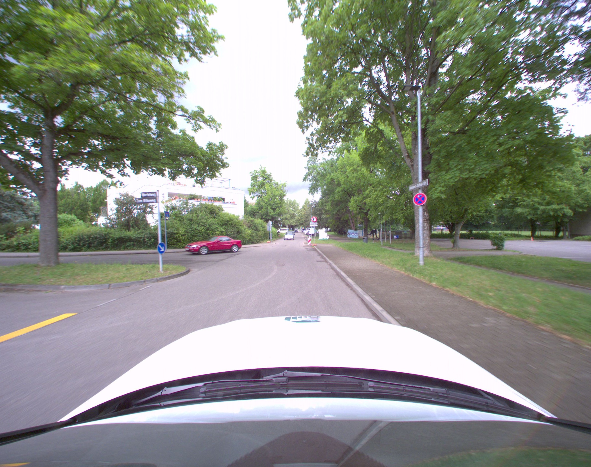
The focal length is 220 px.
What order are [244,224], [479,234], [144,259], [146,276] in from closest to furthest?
1. [146,276]
2. [144,259]
3. [244,224]
4. [479,234]

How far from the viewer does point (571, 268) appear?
10.1 metres

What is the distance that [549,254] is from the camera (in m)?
15.6

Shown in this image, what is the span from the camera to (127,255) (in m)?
14.5

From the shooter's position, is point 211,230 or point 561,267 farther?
point 211,230

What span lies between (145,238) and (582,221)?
50809 millimetres

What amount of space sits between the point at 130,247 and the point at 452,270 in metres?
20.1

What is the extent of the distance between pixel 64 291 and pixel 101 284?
31.1 inches

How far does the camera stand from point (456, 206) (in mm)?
16141

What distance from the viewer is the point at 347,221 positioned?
55583 millimetres

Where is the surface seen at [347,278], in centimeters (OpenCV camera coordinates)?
(146, 138, 676)

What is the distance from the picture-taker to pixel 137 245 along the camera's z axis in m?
17.1

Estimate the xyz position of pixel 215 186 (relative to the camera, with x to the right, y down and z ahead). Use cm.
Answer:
(-1448, -770, 3809)

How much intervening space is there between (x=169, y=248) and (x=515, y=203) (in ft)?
169

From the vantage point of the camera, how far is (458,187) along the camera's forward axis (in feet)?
47.4

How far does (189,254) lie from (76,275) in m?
8.30

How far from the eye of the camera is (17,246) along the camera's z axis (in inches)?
592

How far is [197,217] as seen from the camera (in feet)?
67.0

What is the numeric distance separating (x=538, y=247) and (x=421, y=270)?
22539mm

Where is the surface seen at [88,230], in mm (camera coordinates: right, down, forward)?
(-16099, -154, 16884)

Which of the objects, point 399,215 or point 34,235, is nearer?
point 34,235

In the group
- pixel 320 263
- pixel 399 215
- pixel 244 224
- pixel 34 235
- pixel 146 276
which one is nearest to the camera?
pixel 146 276

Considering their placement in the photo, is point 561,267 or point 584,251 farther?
point 584,251
